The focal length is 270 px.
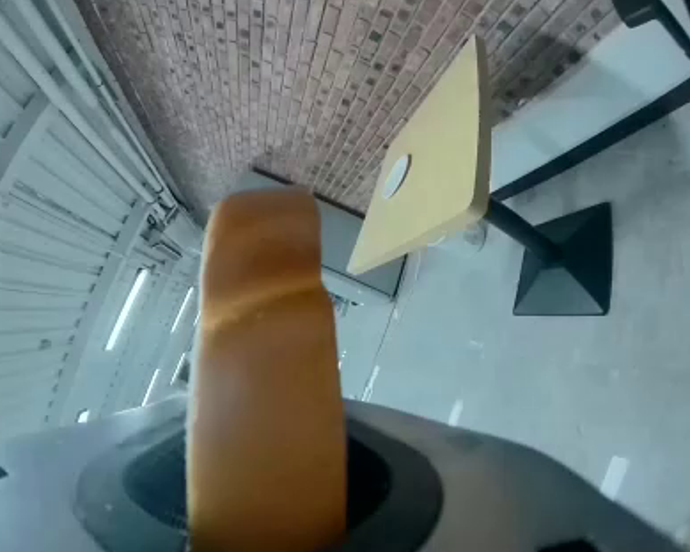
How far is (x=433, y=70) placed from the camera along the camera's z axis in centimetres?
93.6

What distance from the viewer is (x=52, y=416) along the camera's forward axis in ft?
6.522

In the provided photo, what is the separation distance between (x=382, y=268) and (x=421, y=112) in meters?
1.455

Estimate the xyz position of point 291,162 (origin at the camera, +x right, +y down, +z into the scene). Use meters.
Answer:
(-0.358, -0.837, 1.854)

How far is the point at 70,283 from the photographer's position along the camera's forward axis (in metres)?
1.938

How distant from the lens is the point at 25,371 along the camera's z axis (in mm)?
1472

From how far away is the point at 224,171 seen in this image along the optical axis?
2.271 m

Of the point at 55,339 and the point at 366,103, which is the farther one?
the point at 55,339

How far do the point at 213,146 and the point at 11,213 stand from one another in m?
1.753

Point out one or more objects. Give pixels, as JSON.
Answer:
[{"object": "bread", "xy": [263, 403]}]

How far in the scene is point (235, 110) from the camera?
4.637 feet

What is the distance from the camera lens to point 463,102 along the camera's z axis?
58.2 centimetres

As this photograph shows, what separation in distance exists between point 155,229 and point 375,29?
397.2 centimetres

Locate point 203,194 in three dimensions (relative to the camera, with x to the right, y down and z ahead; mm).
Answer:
(-1785, -1081, 3028)

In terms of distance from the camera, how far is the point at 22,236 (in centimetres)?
111.3

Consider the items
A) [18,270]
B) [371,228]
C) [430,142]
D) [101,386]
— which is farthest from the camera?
[101,386]

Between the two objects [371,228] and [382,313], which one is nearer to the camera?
[371,228]

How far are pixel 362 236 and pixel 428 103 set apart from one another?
1.701 ft
